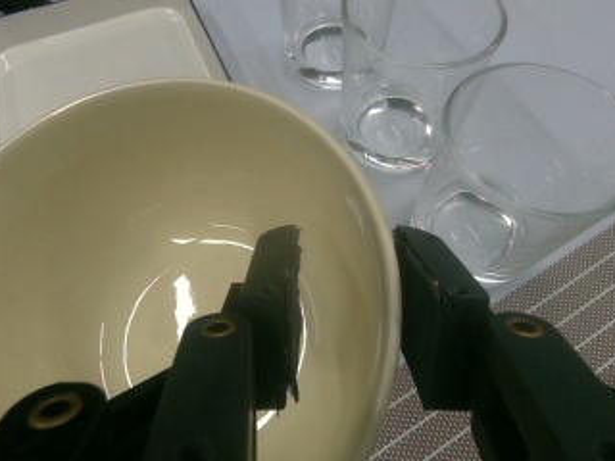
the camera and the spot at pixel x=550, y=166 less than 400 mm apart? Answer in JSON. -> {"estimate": true}
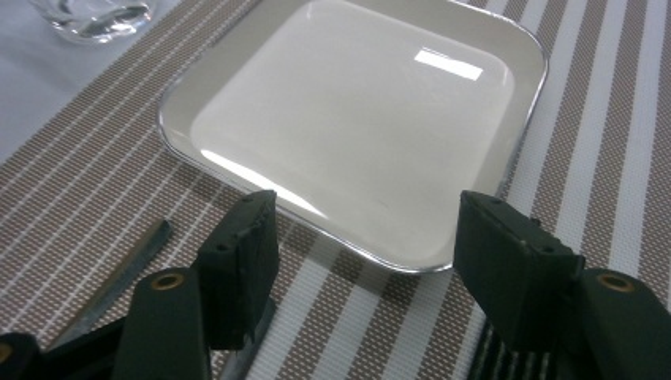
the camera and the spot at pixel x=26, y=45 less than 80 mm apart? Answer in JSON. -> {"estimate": false}
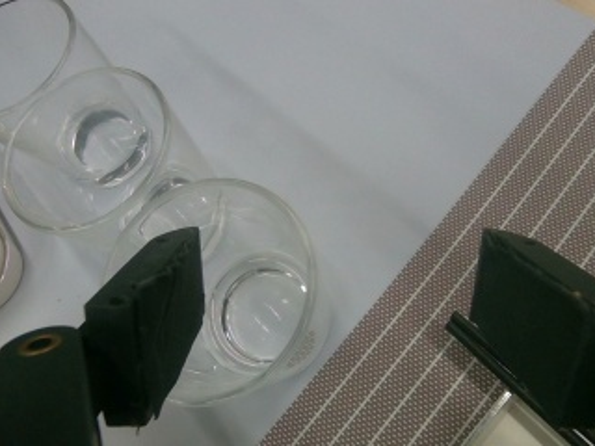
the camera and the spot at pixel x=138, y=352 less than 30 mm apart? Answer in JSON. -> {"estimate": false}
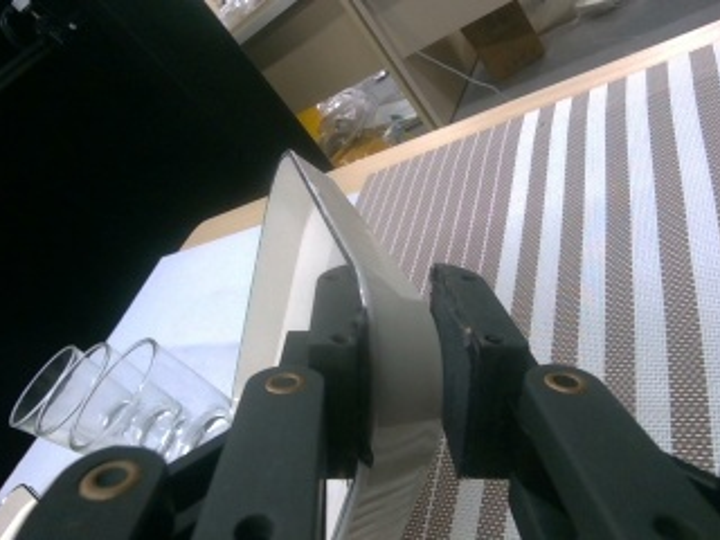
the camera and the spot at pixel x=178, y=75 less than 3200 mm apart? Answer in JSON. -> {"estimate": true}
